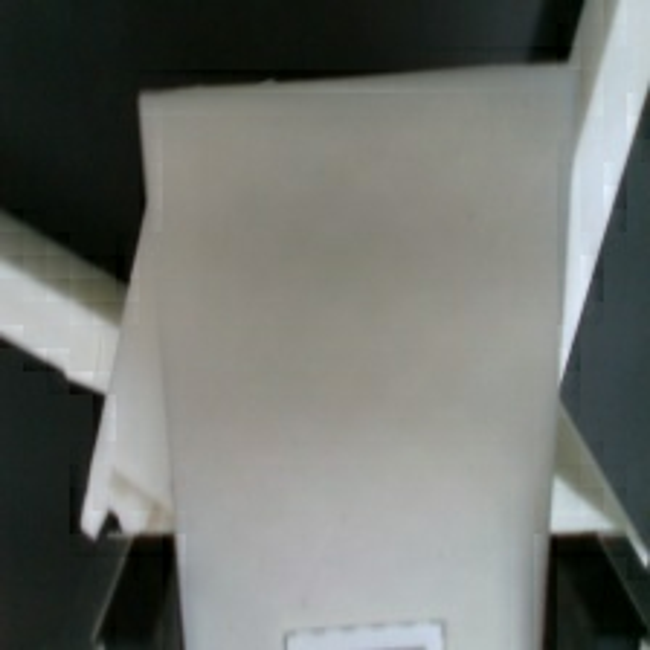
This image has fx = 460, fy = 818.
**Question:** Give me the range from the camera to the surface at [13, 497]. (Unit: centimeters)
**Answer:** 25.9 cm.

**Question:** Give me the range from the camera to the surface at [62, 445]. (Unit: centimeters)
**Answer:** 25.3 cm.

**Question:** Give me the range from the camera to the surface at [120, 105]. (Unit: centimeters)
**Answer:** 22.3 cm.

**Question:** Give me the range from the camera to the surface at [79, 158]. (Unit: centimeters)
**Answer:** 22.8 cm.

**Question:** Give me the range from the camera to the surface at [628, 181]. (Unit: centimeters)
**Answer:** 22.2 cm.

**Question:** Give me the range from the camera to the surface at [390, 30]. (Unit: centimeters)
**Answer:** 21.4 cm.

